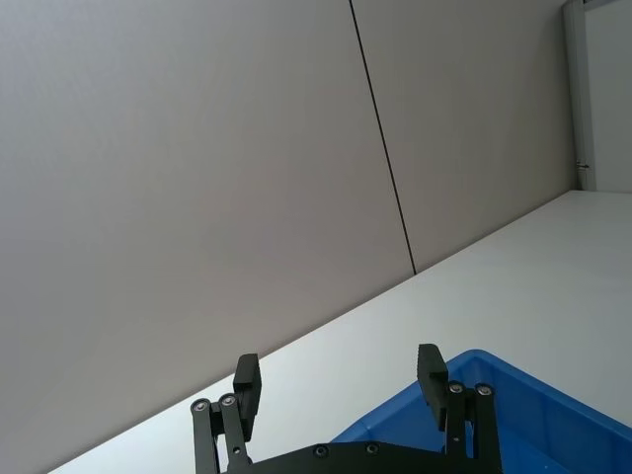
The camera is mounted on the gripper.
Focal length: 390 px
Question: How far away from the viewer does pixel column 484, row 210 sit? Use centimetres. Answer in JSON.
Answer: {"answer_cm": 72.6}

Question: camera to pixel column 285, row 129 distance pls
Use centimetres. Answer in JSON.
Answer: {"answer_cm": 52.8}

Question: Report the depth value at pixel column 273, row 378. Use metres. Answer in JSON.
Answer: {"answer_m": 0.498}

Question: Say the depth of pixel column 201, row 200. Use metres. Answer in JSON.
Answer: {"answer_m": 0.490}

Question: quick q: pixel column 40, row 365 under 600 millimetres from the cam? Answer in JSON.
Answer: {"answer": true}

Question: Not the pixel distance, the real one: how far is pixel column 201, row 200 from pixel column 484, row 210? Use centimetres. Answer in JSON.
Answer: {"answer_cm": 51.4}

